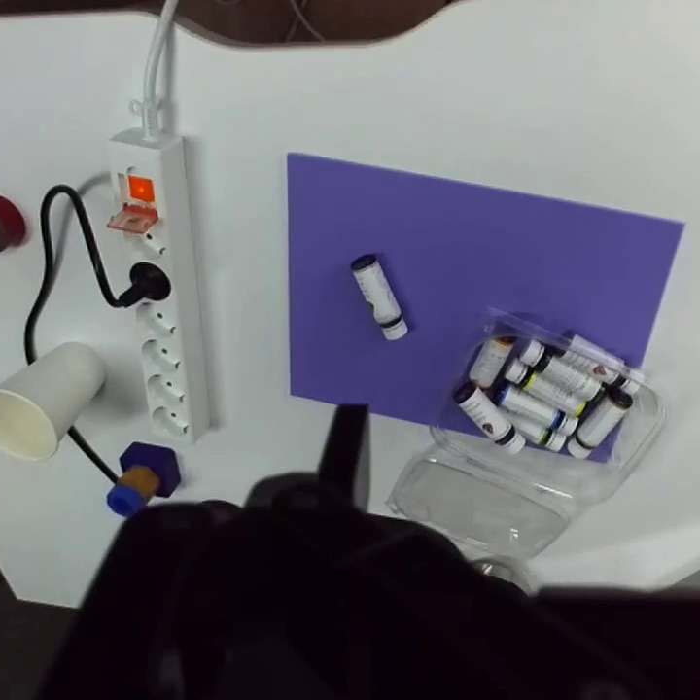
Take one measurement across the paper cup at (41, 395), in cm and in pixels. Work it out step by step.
Actual span ≈ 8.1 cm
Opposite edges: (24, 367), (65, 432)
Span in pixels = sqrt((65 - 24)^2 + (432 - 367)^2) = 77 px
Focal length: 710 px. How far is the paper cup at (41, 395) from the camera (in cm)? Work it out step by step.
Distance = focal length * actual span / span in pixels = 710 * 8.1 / 77 = 74.7 cm
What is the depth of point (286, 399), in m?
0.750
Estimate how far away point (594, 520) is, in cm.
77.0
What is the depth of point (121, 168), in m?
0.602
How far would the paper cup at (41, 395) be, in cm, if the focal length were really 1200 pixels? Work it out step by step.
Distance = focal length * actual span / span in pixels = 1200 * 8.1 / 77 = 126.2 cm
